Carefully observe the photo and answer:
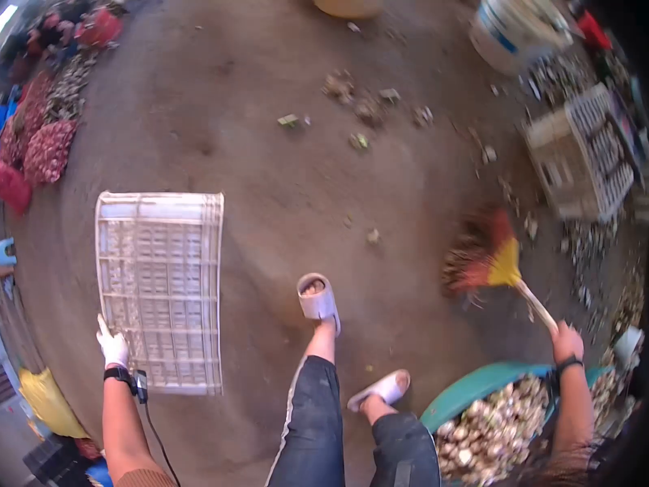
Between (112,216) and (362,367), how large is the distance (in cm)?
88.1

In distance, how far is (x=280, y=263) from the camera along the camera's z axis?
77.8cm

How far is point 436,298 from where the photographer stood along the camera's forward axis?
2.524 feet

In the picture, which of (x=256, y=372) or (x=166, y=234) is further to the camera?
(x=256, y=372)

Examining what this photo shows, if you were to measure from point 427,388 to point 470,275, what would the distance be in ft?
1.626

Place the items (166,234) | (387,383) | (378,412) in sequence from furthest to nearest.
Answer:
(387,383) > (378,412) > (166,234)

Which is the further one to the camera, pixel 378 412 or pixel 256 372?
pixel 256 372

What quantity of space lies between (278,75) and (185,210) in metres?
0.603

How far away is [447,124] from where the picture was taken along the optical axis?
69.2 cm

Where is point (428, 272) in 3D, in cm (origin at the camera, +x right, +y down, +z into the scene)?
(34.0, 9.1, 75.7)

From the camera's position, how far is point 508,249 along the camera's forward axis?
0.596m

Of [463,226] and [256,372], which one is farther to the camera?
[256,372]

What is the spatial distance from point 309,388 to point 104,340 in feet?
1.533

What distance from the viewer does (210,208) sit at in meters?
0.465

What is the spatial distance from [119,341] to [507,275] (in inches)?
38.45

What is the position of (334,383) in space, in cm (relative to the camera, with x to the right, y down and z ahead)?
(3.2, 33.3, 53.1)

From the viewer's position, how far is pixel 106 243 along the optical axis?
36.8 cm

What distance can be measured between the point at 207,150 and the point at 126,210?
47.8 cm

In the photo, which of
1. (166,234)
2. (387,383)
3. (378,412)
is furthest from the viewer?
(387,383)

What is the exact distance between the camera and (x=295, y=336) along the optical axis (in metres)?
0.814

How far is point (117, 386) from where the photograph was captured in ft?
0.869

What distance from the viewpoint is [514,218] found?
2.275 feet

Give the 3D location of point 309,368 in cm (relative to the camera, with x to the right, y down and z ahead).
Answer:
(-3.0, 29.8, 54.2)
